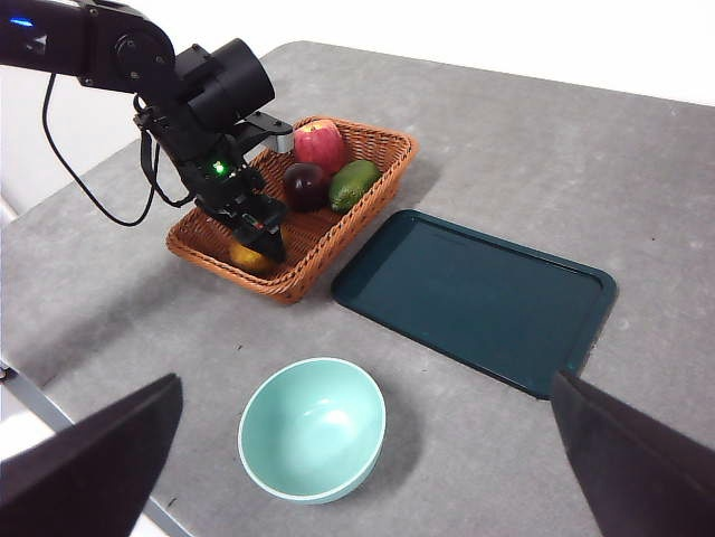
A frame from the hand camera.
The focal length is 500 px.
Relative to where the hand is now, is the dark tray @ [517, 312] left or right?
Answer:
Right, judging by the image.
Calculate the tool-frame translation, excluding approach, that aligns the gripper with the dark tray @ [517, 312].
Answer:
Go 15.2 centimetres right and 15.4 centimetres down.
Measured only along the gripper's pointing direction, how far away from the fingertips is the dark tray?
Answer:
Roughly 35.1 centimetres ahead of the tips.
